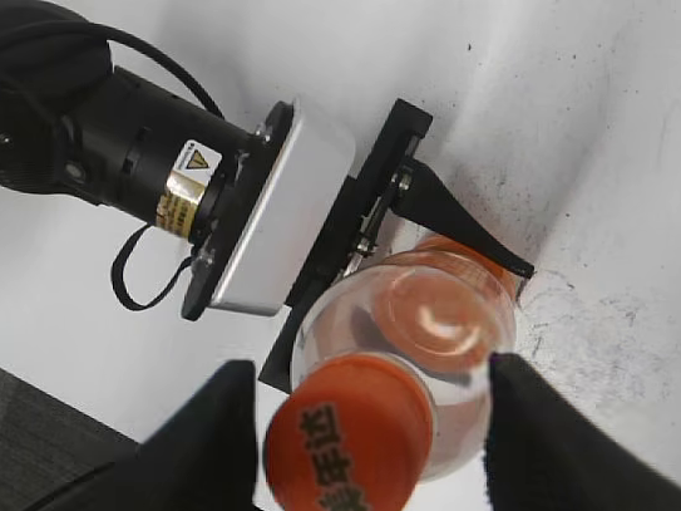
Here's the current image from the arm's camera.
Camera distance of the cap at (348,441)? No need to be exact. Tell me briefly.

Its depth is about 10 centimetres.

